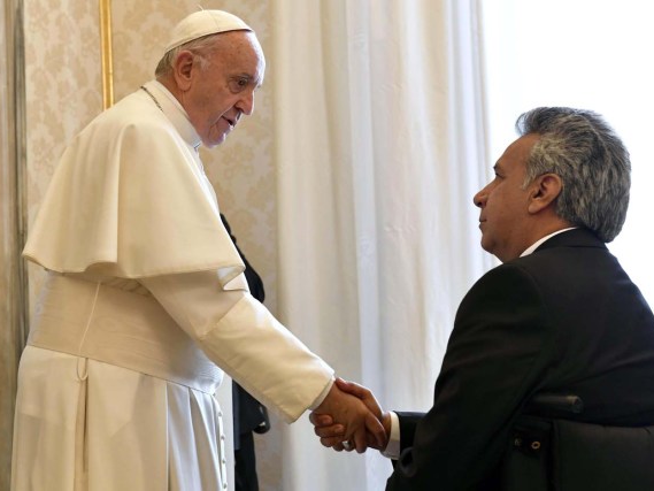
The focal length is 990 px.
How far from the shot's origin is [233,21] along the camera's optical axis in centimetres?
293

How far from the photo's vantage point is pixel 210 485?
105 inches

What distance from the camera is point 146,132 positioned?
103 inches

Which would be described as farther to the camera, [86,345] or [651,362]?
[86,345]

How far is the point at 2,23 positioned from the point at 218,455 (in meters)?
2.27

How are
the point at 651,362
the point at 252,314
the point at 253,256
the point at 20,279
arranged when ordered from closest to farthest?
the point at 651,362
the point at 252,314
the point at 20,279
the point at 253,256

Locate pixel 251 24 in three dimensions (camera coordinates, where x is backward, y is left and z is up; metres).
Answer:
(-5.00, 0.38, 1.12)

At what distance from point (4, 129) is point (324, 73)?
1460mm

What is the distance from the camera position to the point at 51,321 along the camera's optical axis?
262 centimetres

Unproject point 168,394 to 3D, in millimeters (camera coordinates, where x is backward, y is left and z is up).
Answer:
(-2583, 415, -391)

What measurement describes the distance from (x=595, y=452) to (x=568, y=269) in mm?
402

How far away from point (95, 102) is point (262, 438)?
188 cm

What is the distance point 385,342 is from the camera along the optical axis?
173 inches

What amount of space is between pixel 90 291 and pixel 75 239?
14 cm

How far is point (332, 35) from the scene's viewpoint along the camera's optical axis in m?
4.58

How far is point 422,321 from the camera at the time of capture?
14.1 ft

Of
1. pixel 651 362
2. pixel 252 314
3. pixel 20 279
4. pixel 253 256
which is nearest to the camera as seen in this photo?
pixel 651 362

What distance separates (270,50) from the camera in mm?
4807

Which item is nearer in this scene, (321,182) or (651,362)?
(651,362)

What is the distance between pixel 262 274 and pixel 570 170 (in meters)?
2.79

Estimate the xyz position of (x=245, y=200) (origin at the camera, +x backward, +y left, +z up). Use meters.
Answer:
(-4.99, 0.41, 0.23)

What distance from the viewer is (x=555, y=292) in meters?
2.11

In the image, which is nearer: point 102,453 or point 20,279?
point 102,453
